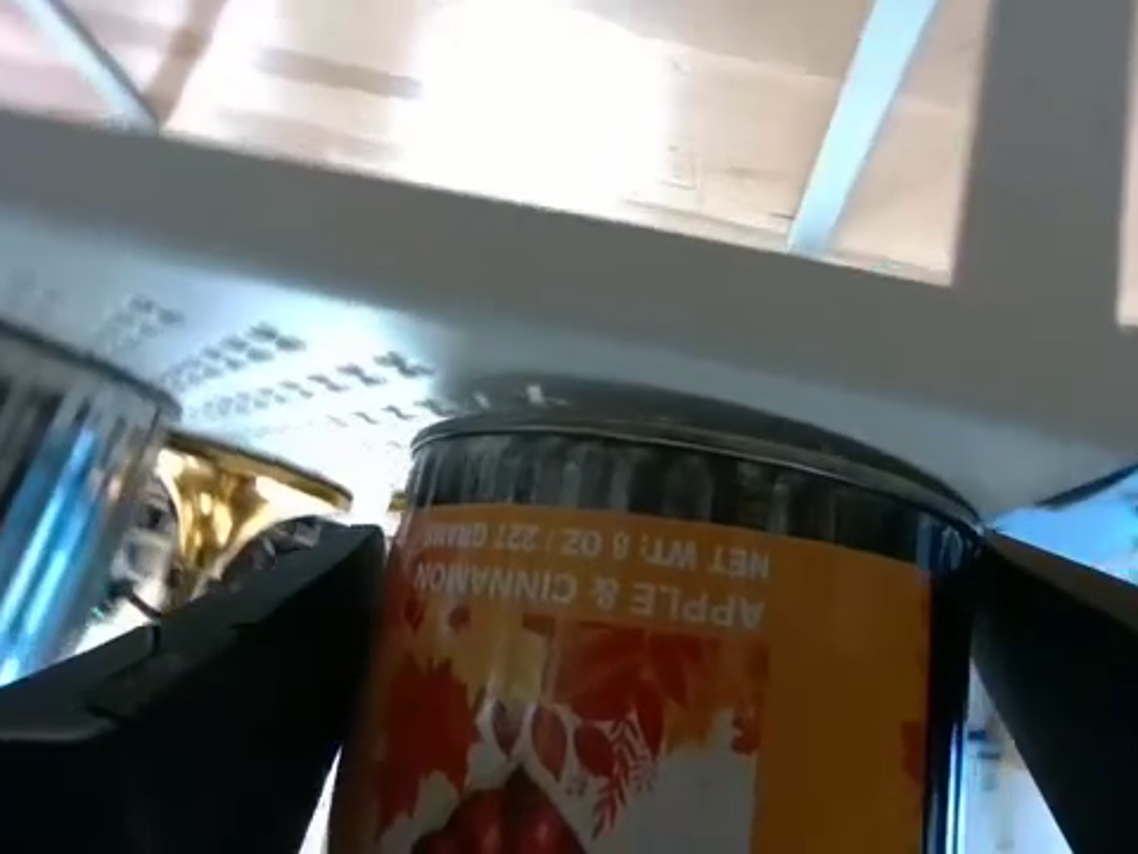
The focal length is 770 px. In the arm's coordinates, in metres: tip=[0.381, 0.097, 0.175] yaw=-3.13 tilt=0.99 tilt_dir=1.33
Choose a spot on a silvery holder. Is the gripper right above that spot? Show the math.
Silvery holder: at (662, 641)
Spot straight below the gripper: above the image
Error right in the image: about -0.002 m
Error up in the image: about 0.038 m (measured in the arm's xy plane; from this camera angle, the point appears below the landing spot)
Image right, in the arm's axes = (cos(yaw), sin(yaw)) = (cos(-3.13), sin(-3.13)) = (-1.000, -0.012)
Image up, in the arm's axes = (-sin(yaw), cos(yaw)) = (0.012, -1.000)
Move = error right * image right + error up * image up = -0.002 * (-1.000, -0.012) + 0.038 * (0.012, -1.000) = (0.002, -0.038) m
Goal = tip + move = (0.381, 0.097) + (0.002, -0.038) = (0.383, 0.059) m
Distance to move = sqrt(0.002^2 + (-0.038)^2) = 0.038 m
Lined up (within 0.02 m)? 0.038 >= 0.02, so no
